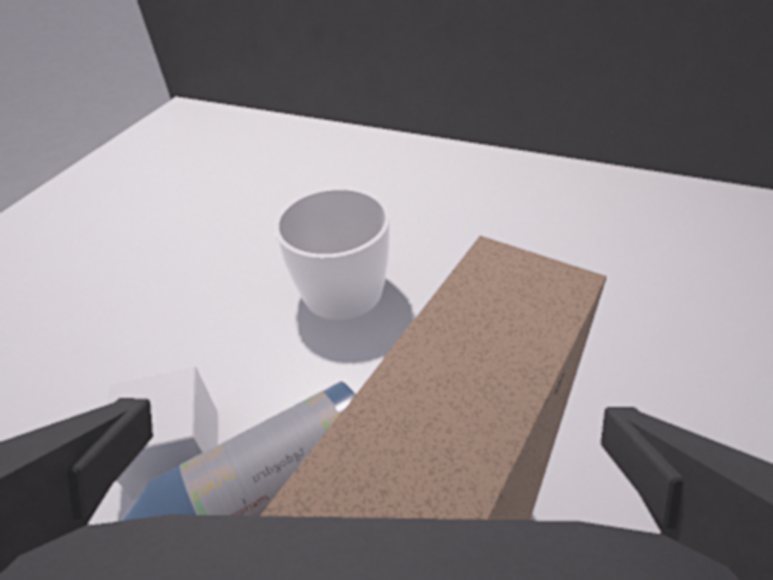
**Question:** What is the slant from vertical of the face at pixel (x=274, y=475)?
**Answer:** Around 61 deg.

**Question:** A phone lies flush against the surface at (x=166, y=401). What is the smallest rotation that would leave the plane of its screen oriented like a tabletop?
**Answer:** Around 0 deg.

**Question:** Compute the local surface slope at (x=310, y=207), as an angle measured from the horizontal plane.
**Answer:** Around 88 deg.

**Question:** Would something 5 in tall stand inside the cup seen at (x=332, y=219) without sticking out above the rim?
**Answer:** Nope.

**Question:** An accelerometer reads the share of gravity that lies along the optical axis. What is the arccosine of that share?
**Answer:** Around 46 deg.

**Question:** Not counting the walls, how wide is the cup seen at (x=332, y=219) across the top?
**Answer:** Around 3 in.

